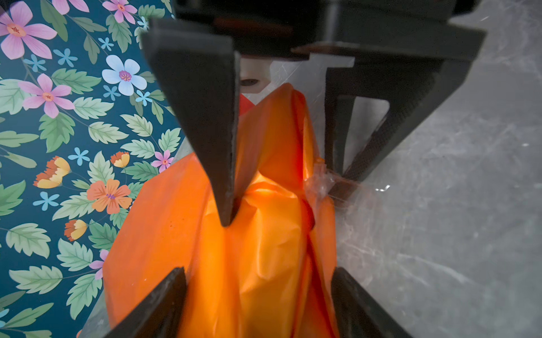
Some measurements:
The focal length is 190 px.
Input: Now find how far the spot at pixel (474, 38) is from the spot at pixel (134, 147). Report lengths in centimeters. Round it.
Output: 56 cm
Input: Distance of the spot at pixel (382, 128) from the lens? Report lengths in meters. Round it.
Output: 0.09 m
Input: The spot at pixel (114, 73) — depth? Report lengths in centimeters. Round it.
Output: 45 cm
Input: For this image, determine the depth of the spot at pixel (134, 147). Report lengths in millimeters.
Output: 467 mm
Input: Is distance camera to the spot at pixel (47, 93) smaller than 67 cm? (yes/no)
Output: Yes
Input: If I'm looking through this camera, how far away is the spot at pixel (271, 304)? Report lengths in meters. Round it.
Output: 0.07 m
